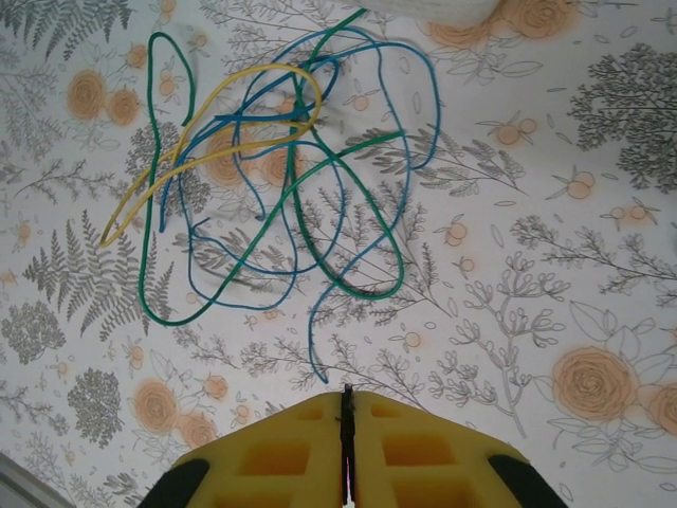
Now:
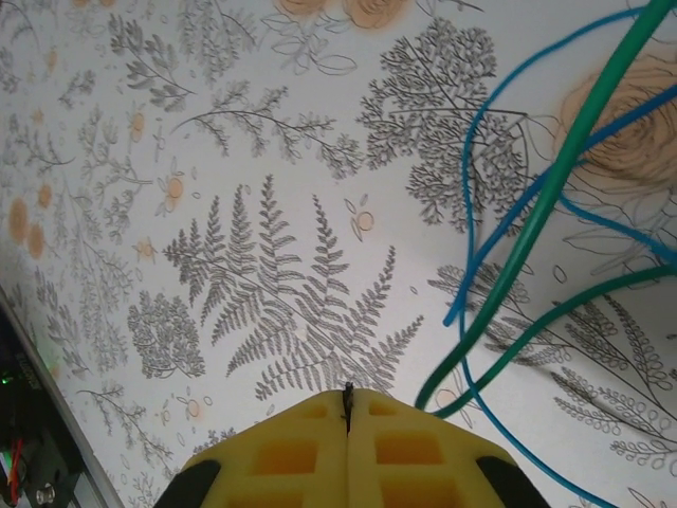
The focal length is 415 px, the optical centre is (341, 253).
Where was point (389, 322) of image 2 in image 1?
[160, 269]
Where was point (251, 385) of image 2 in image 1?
[96, 335]
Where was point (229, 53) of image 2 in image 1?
[46, 143]
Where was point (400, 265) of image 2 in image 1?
[158, 239]
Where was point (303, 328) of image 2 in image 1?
[119, 289]
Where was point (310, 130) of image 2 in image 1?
[102, 181]
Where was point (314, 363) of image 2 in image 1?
[128, 306]
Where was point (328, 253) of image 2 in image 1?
[124, 244]
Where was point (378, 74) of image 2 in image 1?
[131, 147]
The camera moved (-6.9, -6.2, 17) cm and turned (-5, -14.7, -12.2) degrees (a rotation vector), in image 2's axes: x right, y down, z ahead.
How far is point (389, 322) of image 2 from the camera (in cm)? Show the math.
Match in image 1: (160, 269)
Lens distortion: small
Without the rotation = (160, 269) rotated by (5, 14.7, 12.2) degrees = (280, 208)
Parallax in y = 208 - 322 = -114 px
Pixels from centre = 208 - 253 = -45 px
Depth = (focal length · move down - pixels from centre · move ahead) / parallax = (415 · (-6.2) - (-45) · 17) / (-114) = (-2573 - (-765)) / (-114) = -1808 / (-114) = 15.9 cm
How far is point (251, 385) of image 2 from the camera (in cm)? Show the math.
Match in image 1: (96, 335)
Lens distortion: small
Without the rotation = (96, 335) rotated by (5, 14.7, 12.2) degrees = (217, 255)
Parallax in y = 255 - 385 = -130 px
Pixels from centre = 255 - 253 = 2 px
Depth = (focal length · move down - pixels from centre · move ahead) / parallax = (415 · (-6.2) - 2 · 17) / (-130) = (-2573 - 34) / (-130) = -2607 / (-130) = 20.1 cm
